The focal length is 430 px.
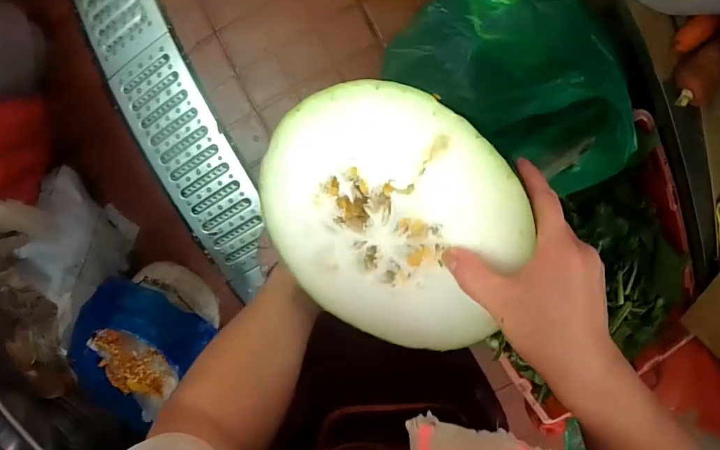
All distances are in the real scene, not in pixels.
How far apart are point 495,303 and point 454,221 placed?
0.058 meters

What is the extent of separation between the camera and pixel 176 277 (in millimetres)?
968

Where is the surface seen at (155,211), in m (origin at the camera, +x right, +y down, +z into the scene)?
(-0.520, -0.029, 0.997)

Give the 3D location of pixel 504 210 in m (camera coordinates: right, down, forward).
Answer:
(0.085, -0.008, 0.242)

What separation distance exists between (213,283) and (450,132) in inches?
37.39

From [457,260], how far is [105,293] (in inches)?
30.88

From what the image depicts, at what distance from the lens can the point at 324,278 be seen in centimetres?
32.8

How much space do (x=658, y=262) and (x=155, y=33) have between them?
112.6cm

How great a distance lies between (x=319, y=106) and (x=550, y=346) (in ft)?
0.680

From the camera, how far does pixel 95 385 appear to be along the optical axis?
2.744 ft

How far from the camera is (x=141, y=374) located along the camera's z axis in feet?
2.645

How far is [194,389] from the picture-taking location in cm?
32.0

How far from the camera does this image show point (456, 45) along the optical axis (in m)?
0.567

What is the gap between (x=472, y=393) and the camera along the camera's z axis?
534 mm

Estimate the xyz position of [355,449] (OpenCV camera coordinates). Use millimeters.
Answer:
(-12, 231, 401)

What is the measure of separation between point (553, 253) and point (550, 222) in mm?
21

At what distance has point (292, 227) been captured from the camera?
32.7cm

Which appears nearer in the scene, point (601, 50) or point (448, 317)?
point (448, 317)

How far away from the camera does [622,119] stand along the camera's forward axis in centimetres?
36.7
